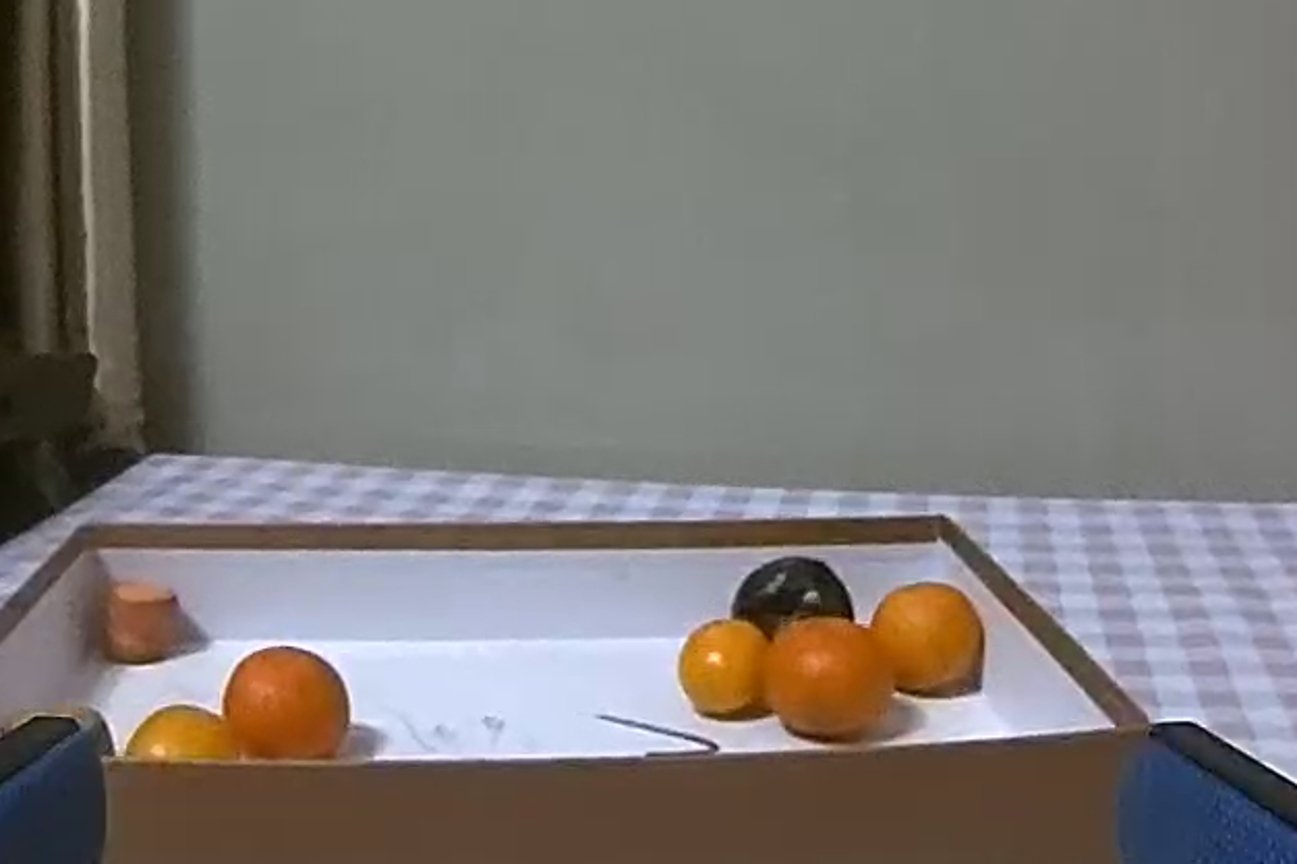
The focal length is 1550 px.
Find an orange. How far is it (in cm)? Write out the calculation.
Pixel: (833, 676)
Edge pixels: (766, 674), (894, 686)
Apparent size = sqrt((894 - 766)^2 + (686 - 674)^2) = 129 px
True size ≈ 4.1 cm
Distance = focal length * true size / apparent size = 1550 * 4.1 / 129 = 49.3 cm
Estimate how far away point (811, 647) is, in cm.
48.1
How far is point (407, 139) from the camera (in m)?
0.873
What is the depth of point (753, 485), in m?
0.853
